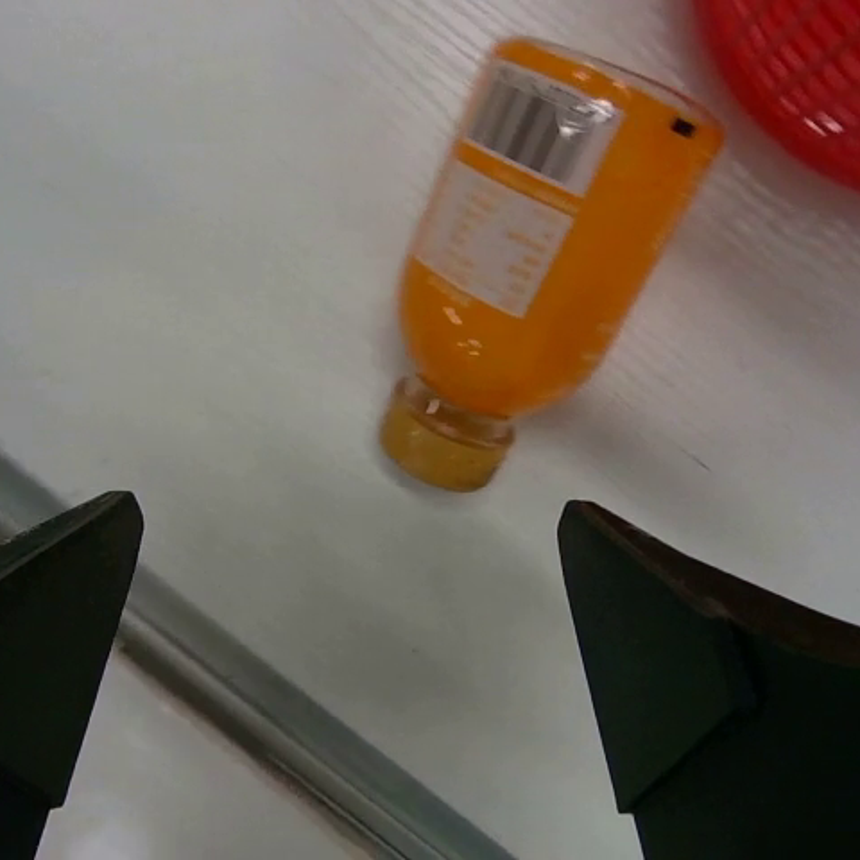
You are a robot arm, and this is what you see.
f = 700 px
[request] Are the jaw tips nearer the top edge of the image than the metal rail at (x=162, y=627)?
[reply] Yes.
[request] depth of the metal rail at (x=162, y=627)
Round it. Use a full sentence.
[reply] In this image, the depth of the metal rail at (x=162, y=627) is roughly 11 inches.
